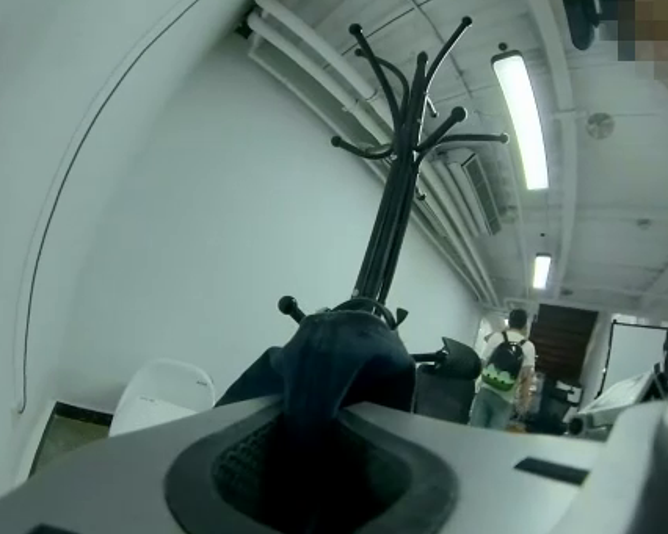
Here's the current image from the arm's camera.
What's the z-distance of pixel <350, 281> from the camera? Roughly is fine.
The camera is 205 cm from pixel <350, 281>.
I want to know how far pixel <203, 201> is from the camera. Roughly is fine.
Approximately 120 cm.
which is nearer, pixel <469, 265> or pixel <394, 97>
Looks like pixel <394, 97>.
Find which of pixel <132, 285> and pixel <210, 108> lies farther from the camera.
Pixel <210, 108> is farther.
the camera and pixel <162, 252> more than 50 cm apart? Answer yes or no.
yes
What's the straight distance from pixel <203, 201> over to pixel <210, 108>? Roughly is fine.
approx 60 cm
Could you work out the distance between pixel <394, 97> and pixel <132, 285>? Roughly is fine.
135 cm
